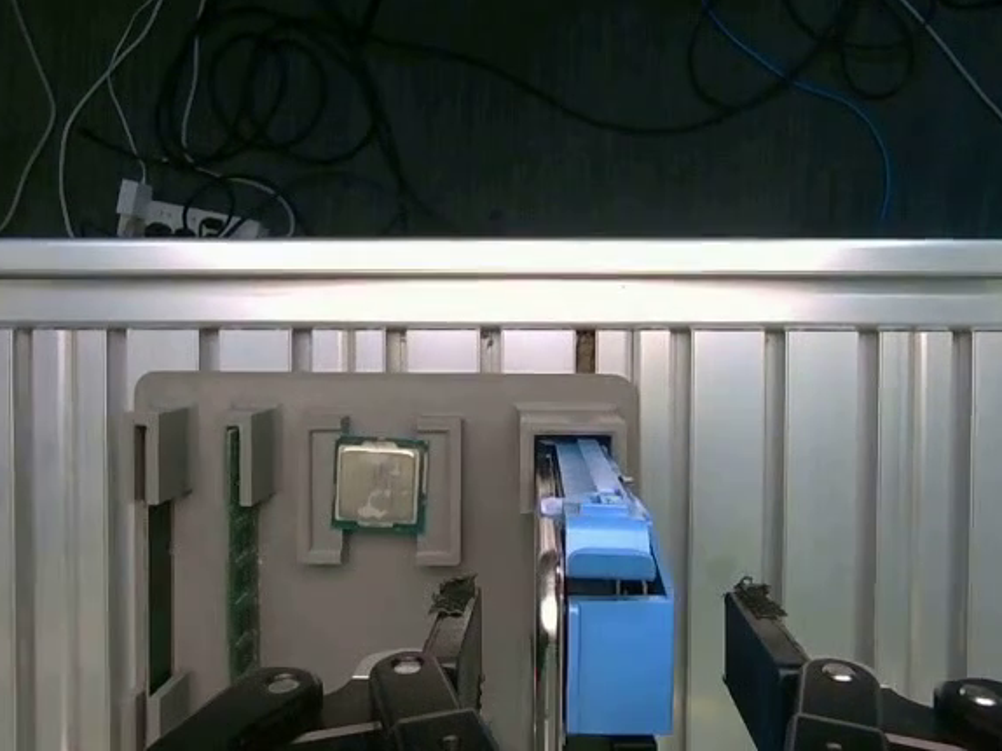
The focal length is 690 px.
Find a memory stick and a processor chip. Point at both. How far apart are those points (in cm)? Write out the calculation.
Memory stick: pixel (236, 559), depth ≈ 26.3 cm
Processor chip: pixel (379, 486), depth ≈ 27.0 cm
Difference across the image ≈ 6.0 cm
Depth difference = 27.0 − 26.3 = 0.7 cm
Total distance = √(difference across the image² + depth difference²) = √(6.0² + 0.7²) = 6.0 cm
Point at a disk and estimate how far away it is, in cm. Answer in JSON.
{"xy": [601, 549], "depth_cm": 13.5}
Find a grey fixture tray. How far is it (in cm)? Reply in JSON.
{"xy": [395, 400], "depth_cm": 28.1}
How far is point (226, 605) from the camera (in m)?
0.258
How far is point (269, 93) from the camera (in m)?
1.107
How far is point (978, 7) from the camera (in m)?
1.096
